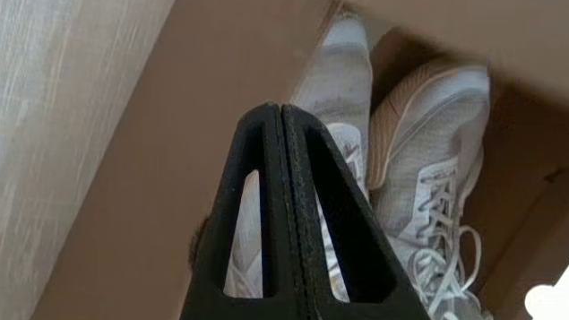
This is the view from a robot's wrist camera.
Query: Depth check: is the surface at (x=116, y=216) in front of the surface at (x=404, y=64) from the camera's point of view?
1) No
2) Yes
Result: 2)
Query: Depth reading at the surface at (x=170, y=71)?
1) 30 centimeters
2) 62 centimeters
Result: 1)
Query: Which sits further from the lens, the surface at (x=165, y=83) or the surface at (x=514, y=251)?
1) the surface at (x=514, y=251)
2) the surface at (x=165, y=83)
Result: 1)
